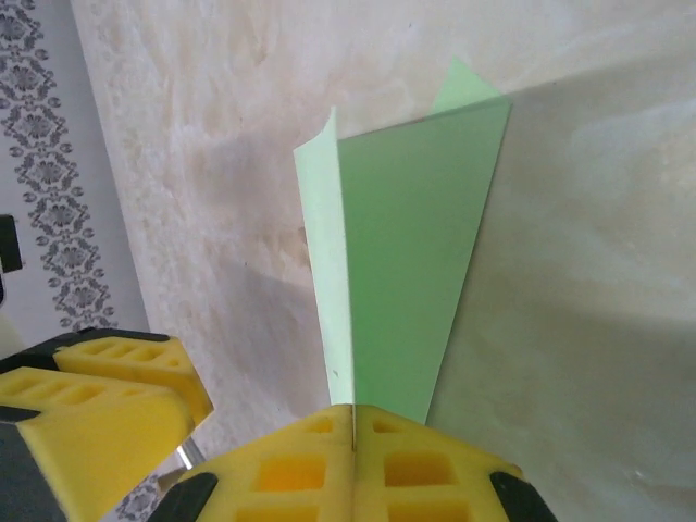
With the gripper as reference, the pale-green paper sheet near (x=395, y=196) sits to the right.
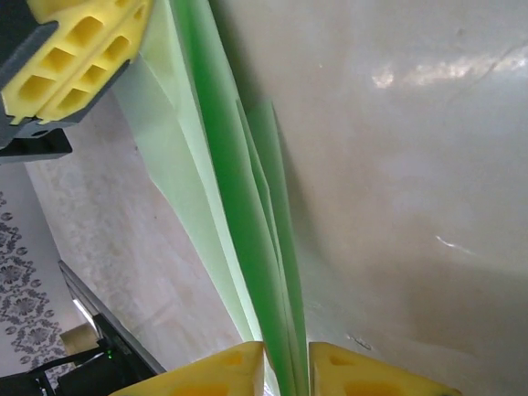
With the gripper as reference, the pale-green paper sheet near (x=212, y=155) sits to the left.
